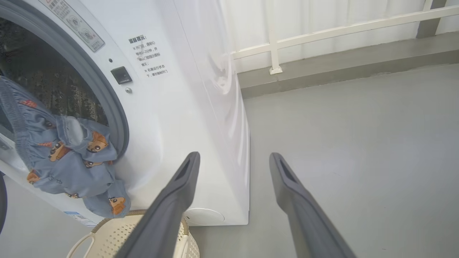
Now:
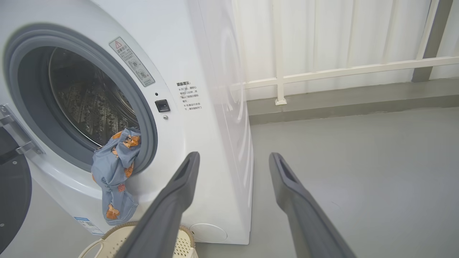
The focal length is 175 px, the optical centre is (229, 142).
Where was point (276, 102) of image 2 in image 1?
[270, 71]
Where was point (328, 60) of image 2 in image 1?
[326, 18]
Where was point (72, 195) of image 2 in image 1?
hidden
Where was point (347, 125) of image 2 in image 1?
[348, 91]
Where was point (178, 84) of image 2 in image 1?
[130, 40]
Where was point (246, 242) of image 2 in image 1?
[246, 222]
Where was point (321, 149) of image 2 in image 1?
[321, 118]
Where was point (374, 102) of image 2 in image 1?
[377, 62]
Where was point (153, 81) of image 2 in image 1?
[102, 42]
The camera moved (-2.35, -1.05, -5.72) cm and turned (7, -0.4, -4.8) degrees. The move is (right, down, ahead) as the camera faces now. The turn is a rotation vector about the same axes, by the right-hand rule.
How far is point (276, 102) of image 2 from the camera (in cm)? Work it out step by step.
Match in image 1: (270, 71)
Lens distortion: small
Without the rotation = (270, 71) rotated by (-7, 0.4, 4.8) degrees = (274, 98)
Disparity in y = 98 - 102 = -4 px, too small to triangulate
Depth by eye: about 121.3 cm
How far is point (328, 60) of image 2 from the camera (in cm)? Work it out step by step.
Match in image 1: (326, 18)
Lens distortion: small
Without the rotation = (326, 18) rotated by (-7, 0.4, 4.8) degrees = (329, 55)
Disparity in y = 55 - 60 = -5 px, too small to triangulate
Depth by eye: about 107.0 cm
